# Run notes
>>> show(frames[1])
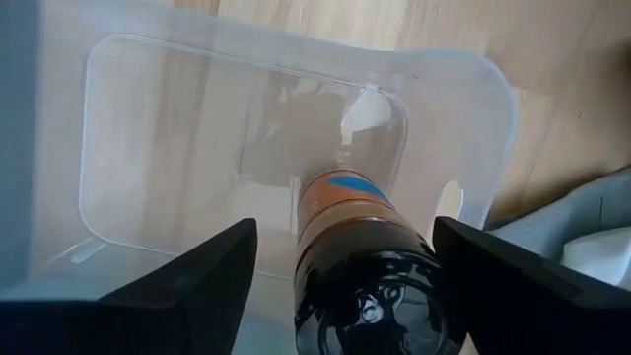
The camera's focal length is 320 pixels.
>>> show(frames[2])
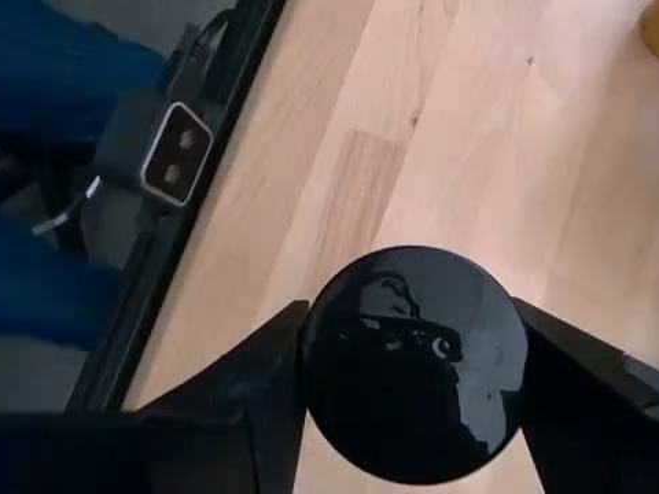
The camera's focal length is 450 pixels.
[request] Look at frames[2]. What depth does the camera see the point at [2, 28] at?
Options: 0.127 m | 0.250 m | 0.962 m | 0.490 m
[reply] 0.490 m
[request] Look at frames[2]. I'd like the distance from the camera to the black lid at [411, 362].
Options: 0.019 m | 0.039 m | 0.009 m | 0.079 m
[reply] 0.079 m
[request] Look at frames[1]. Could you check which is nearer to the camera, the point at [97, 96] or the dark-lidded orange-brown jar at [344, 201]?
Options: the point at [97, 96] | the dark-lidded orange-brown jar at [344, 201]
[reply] the dark-lidded orange-brown jar at [344, 201]
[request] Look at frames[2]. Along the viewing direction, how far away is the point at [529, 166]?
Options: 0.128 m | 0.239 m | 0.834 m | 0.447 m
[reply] 0.239 m
